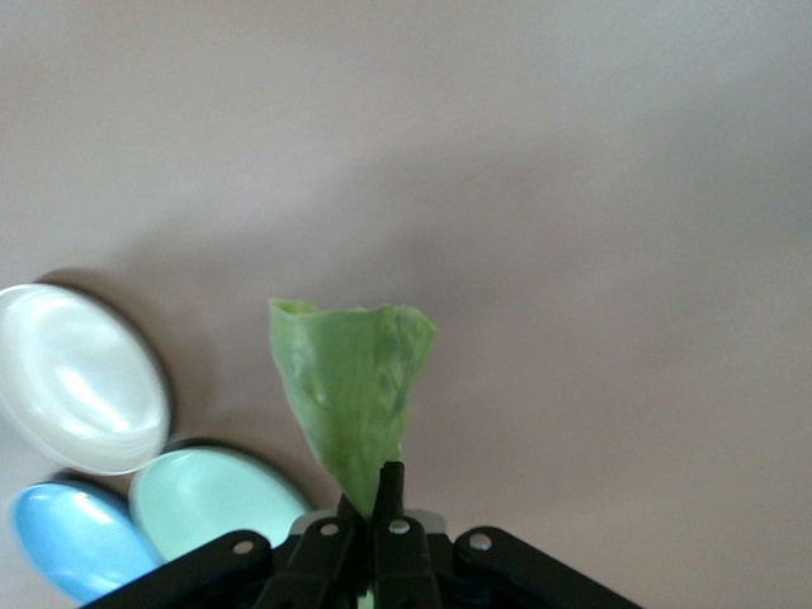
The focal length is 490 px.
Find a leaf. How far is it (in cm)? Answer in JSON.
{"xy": [348, 364], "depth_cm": 13.9}
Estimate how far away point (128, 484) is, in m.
0.510
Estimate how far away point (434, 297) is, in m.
0.339
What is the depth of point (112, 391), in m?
0.458
